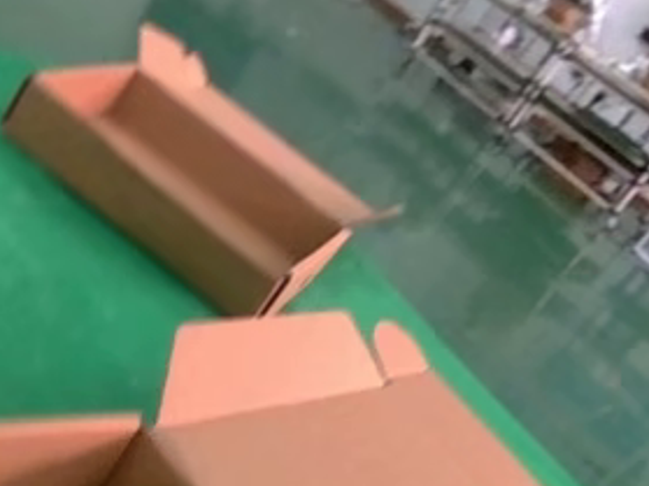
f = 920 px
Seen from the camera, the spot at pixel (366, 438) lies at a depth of 49 cm.
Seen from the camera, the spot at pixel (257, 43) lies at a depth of 444 cm.
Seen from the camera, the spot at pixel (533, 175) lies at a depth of 548 cm.
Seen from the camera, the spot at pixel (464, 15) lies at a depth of 637 cm.
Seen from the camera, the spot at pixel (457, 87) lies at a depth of 624 cm.
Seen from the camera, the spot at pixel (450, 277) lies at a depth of 328 cm.
